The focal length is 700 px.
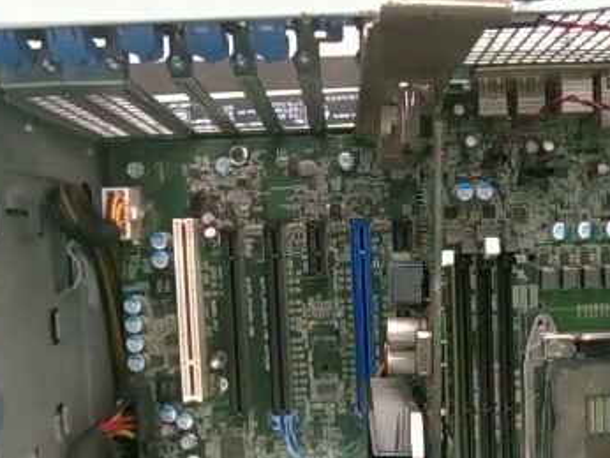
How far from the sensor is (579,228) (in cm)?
32.4

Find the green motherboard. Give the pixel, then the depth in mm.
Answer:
[284, 397], 332 mm

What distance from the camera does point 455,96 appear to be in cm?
32.7

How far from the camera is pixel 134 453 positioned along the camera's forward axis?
1.029ft

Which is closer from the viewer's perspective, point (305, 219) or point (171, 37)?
point (171, 37)

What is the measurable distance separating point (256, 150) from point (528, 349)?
0.535ft

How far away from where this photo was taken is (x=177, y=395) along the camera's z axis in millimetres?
333

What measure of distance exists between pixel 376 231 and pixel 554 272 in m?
0.088

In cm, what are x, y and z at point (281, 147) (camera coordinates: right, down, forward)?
(-1.1, -3.9, 34.0)

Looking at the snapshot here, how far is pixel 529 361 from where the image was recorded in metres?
0.327

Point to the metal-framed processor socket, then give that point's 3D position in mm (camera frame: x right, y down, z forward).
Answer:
[603, 414], at (147, 91, 323)

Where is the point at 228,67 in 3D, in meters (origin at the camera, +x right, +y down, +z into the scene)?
(-0.025, -0.052, 0.236)

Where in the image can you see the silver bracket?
(424,34)

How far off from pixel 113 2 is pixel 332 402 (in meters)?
0.210

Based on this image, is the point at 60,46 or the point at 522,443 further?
the point at 522,443

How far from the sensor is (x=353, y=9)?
0.618ft

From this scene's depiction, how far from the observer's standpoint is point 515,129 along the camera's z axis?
0.329 meters

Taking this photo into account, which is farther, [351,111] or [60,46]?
[351,111]

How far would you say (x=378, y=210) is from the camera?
0.336 metres

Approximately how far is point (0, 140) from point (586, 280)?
0.256m
